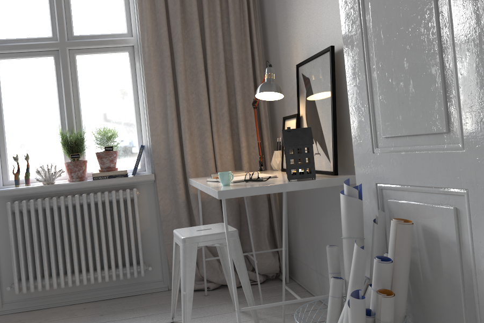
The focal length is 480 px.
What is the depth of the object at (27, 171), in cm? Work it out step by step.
Endpoints: (27, 153), (27, 186)
Real size ~ 21.9 cm
Apparent size = 186 - 153 = 33 px
Depth = focal length * real size / apparent size = 480 * 21.9 / 33 = 318.5 cm
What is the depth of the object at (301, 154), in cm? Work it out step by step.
Endpoints: (297, 128), (302, 179)
Real size ~ 23.9 cm
Apparent size = sqrt((302 - 297)**2 + (179 - 128)**2) = 51 px
Depth = focal length * real size / apparent size = 480 * 23.9 / 51 = 224.9 cm
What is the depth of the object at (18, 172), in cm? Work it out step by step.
Endpoints: (16, 154), (16, 187)
Real size ~ 21.9 cm
Apparent size = 187 - 154 = 33 px
Depth = focal length * real size / apparent size = 480 * 21.9 / 33 = 318.5 cm
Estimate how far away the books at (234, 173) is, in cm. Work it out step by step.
Endpoints: (210, 175), (245, 173)
Real size ~ 22.0 cm
Apparent size = sqrt((245 - 210)**2 + (175 - 173)**2) = 35 px
Depth = focal length * real size / apparent size = 480 * 22.0 / 35 = 301.7 cm
